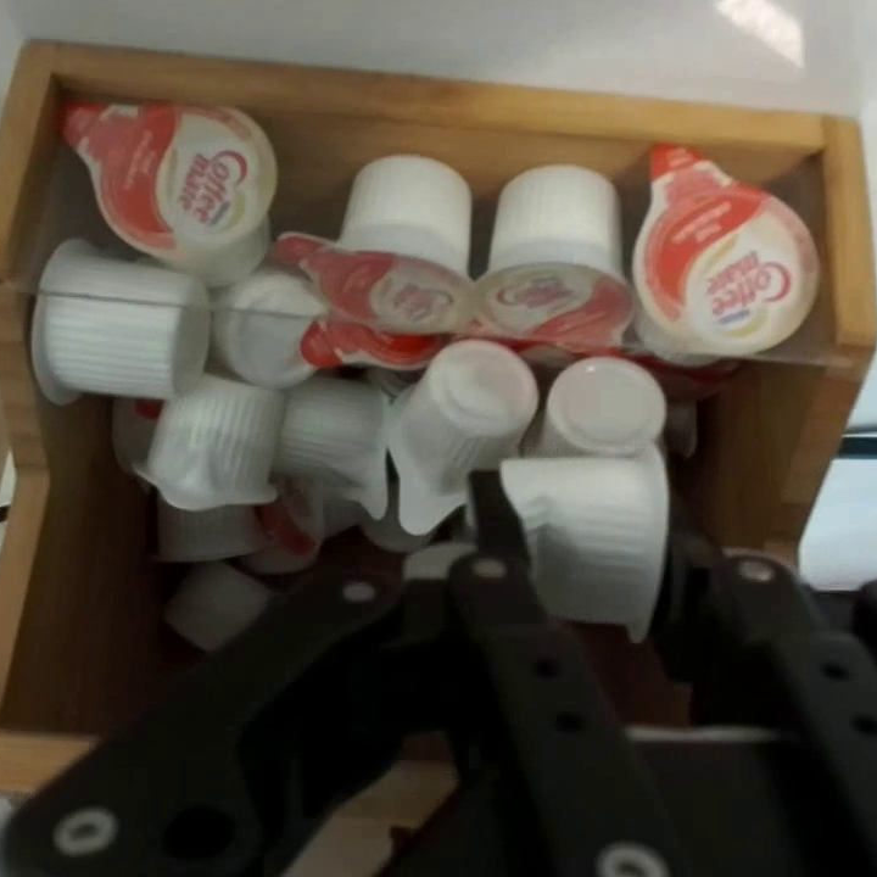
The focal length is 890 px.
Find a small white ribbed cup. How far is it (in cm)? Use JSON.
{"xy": [219, 424], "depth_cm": 20.4}
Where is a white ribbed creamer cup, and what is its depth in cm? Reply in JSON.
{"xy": [592, 501], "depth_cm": 16.0}
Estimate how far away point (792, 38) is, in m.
0.16
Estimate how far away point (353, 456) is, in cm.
22.4
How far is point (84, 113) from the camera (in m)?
0.18
